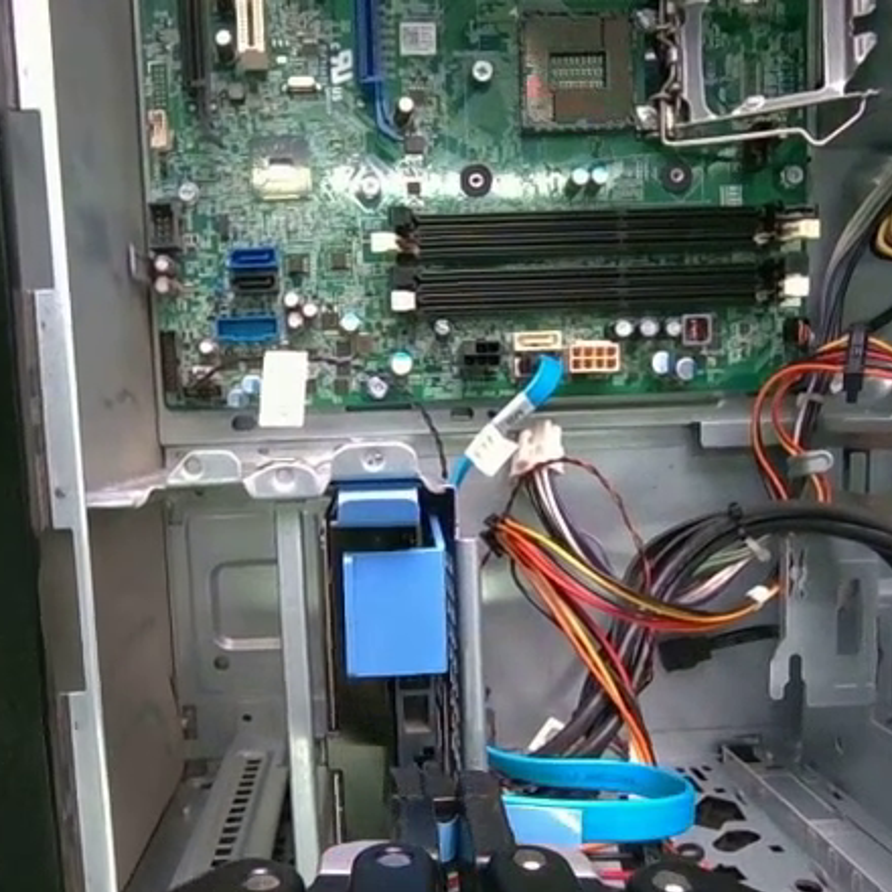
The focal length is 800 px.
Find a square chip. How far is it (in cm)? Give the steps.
Position in the image: (580, 76)
Endpoints: (524, 74), (634, 71)
Apparent span = √((634 − 524)² + (74 − 71)²) = 110 px
Actual span ≈ 4.0 cm
Depth = focal length × actual span / apparent span = 800 × 4.0 / 110 = 29.1 cm
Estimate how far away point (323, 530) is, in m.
0.170
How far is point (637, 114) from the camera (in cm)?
29.4
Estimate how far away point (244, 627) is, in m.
0.323
